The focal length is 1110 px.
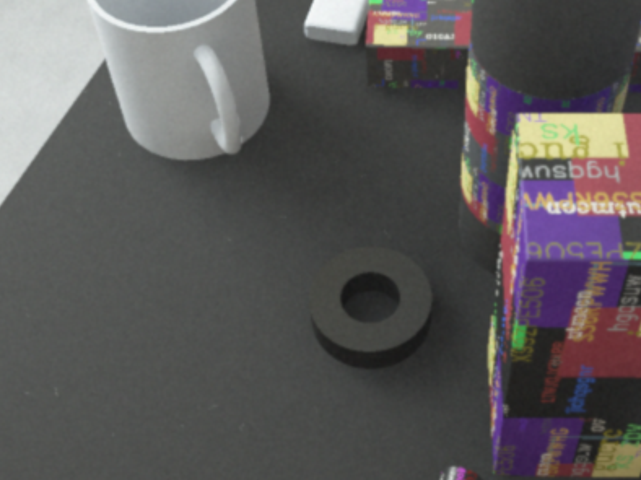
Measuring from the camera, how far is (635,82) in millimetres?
673

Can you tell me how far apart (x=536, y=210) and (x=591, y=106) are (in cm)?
11.2

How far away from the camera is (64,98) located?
1.879 meters

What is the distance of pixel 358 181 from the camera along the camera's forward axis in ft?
2.150

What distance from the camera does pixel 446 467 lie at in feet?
1.741

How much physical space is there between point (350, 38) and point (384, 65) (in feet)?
0.148

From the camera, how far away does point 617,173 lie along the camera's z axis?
1.341 feet

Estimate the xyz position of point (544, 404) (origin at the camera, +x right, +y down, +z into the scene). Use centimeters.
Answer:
(9.7, 7.1, 48.0)

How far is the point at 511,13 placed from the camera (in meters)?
0.459

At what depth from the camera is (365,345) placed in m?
0.569

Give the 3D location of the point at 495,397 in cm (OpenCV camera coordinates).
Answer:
(8.5, 7.6, 53.6)

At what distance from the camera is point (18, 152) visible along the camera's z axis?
1.817 metres

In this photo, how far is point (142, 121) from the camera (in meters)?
0.656

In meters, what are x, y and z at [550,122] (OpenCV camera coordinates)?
(0.089, -0.045, 0.425)
